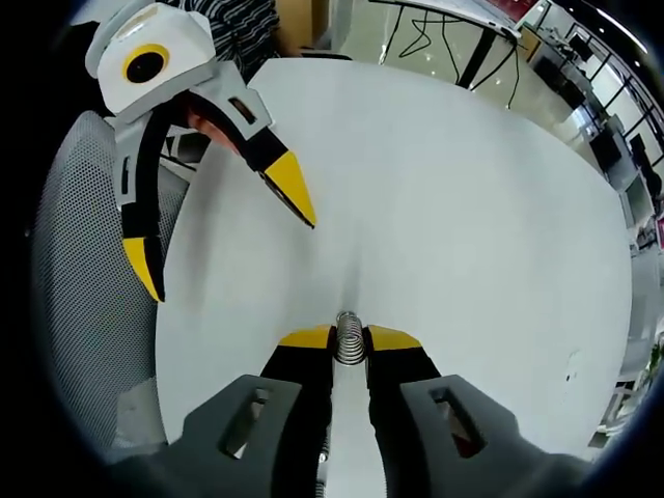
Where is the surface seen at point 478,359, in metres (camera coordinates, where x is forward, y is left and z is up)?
(0.173, -0.145, -0.126)

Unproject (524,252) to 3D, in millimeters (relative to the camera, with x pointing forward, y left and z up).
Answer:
(213, -239, -16)

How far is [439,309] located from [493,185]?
0.605ft

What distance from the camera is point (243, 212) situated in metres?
0.209

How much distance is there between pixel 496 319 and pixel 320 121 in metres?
0.316

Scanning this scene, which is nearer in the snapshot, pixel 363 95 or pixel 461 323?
pixel 461 323

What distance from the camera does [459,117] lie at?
0.878 ft

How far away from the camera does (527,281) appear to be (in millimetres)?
203

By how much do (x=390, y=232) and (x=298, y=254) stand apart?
90 mm

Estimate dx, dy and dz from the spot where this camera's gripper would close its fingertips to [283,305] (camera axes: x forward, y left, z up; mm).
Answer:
(58, 54, 4)

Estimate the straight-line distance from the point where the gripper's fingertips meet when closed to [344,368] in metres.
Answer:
0.066

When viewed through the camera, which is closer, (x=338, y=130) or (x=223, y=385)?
(x=223, y=385)

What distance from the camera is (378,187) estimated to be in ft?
0.737

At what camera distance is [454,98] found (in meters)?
0.281

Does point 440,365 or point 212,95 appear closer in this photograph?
point 212,95

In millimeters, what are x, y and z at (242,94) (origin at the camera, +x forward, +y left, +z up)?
(102, 59, 87)

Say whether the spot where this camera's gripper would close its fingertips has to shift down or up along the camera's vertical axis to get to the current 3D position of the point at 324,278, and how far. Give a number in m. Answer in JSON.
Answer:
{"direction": "up", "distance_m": 0.028}

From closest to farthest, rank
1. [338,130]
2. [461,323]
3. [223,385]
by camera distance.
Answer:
[223,385] → [461,323] → [338,130]

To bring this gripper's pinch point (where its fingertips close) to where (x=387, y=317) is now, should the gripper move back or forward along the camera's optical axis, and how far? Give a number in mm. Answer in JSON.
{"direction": "forward", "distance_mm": 59}

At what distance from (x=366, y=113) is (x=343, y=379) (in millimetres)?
307

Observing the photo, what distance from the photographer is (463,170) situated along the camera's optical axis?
24.0 cm

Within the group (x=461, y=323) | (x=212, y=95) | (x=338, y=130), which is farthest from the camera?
(x=338, y=130)

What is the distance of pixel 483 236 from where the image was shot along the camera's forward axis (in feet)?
0.708

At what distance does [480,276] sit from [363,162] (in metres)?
0.181

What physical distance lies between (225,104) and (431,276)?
0.217 meters

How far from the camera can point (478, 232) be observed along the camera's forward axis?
0.216 meters

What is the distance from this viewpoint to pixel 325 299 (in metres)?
0.187
